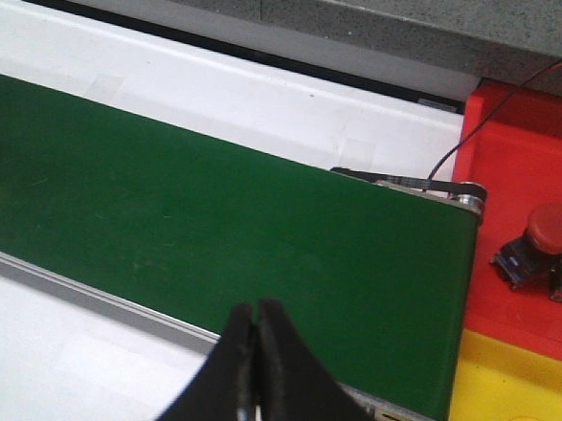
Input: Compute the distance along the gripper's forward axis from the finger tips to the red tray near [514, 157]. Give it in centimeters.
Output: 33.8 centimeters from the fingertips.
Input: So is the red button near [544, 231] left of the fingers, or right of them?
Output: I'm going with right.
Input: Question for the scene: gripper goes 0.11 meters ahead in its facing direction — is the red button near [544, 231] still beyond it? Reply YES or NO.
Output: YES.
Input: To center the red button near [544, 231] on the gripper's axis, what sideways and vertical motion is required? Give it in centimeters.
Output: Shift 19.3 centimeters to the right and 5.5 centimeters down.
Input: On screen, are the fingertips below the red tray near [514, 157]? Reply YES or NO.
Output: YES.
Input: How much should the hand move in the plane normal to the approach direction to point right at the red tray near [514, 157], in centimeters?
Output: In the gripper frame, pointing the fingers straight at the red tray near [514, 157] calls for a shift of 24.0 centimeters to the right and 3.8 centimeters down.
